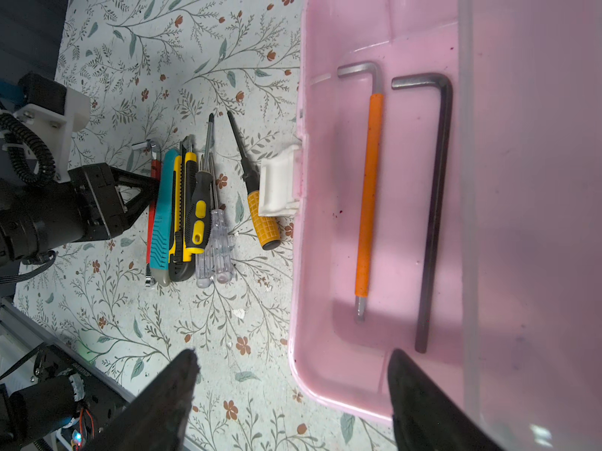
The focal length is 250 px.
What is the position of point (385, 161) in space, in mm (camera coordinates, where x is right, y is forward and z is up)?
(70, 215, 51)

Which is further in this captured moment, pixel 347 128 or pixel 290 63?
pixel 290 63

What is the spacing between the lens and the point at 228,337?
10.65 inches

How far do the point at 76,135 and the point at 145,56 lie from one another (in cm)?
19.0

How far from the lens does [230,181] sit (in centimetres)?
28.4

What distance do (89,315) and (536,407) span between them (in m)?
0.510

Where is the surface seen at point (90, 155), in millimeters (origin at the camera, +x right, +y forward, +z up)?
(-344, 400, 107)

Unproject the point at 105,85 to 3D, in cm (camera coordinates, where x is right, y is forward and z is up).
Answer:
(-31.7, 39.7, 21.4)

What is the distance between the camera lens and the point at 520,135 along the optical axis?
0.182 metres

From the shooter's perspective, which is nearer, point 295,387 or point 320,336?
point 320,336

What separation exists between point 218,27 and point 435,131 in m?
0.284

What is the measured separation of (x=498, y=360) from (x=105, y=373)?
0.452m

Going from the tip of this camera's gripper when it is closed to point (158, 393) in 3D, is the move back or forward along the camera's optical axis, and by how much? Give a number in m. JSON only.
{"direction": "back", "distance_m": 0.024}

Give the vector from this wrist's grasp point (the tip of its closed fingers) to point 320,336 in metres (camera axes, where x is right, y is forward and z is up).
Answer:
(0.019, 0.106, -0.033)

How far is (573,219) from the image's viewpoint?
0.170 metres

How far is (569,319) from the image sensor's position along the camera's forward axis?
6.61 inches

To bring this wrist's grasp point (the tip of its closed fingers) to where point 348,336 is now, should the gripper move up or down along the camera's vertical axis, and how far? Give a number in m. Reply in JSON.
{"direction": "down", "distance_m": 0.039}

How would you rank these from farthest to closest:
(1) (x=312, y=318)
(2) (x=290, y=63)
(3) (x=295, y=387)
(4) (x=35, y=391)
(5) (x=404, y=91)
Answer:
(4) (x=35, y=391)
(2) (x=290, y=63)
(3) (x=295, y=387)
(5) (x=404, y=91)
(1) (x=312, y=318)

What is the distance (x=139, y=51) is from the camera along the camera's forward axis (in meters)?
0.367

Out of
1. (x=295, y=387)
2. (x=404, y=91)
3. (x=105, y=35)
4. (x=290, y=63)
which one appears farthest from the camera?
(x=105, y=35)

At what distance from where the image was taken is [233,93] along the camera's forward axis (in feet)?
0.953

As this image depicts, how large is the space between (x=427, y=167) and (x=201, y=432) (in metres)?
0.336

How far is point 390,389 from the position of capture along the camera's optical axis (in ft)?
0.317

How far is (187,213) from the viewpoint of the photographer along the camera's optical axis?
0.256 meters

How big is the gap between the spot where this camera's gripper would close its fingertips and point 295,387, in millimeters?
170

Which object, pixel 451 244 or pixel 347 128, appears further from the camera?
pixel 347 128

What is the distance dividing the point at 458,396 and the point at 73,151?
603 millimetres
